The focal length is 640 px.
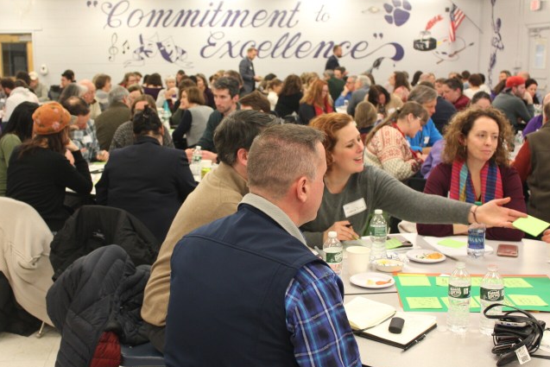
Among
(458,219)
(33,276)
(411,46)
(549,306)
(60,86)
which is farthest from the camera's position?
(411,46)

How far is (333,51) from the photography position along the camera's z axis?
49.8 ft

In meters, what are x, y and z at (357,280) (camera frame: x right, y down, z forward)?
(0.34, 0.40, 2.61)

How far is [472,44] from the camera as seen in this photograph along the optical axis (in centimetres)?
1601

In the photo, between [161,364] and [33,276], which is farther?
[33,276]

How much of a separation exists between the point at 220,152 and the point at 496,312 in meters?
1.23

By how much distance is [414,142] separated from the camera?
6379 mm

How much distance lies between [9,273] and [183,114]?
12.1ft

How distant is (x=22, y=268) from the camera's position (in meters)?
3.84

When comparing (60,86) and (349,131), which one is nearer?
(349,131)

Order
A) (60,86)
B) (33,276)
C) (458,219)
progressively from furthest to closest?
(60,86)
(33,276)
(458,219)

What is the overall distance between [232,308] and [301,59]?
1449cm

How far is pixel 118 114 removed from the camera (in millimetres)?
6464

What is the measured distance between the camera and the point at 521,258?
9.64 feet

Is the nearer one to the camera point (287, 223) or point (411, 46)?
point (287, 223)

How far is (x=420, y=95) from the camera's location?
654 cm

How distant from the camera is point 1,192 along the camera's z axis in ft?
15.1

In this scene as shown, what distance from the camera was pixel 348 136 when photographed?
10.6ft

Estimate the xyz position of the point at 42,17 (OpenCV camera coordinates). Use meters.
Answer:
(-5.48, -3.91, 14.97)

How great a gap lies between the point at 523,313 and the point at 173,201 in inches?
96.3

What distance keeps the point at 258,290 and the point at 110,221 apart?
1.77m

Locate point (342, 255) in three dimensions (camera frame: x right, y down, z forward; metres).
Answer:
(0.30, 0.32, 2.83)

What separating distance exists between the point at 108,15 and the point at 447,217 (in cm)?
1357
